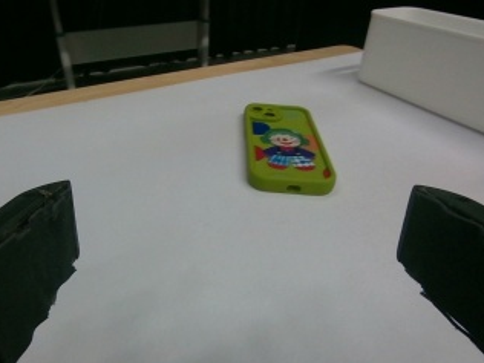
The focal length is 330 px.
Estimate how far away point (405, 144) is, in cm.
35.5
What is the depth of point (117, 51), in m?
1.687
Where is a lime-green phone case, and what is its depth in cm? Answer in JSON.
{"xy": [291, 169], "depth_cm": 29.3}
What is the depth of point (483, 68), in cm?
35.5
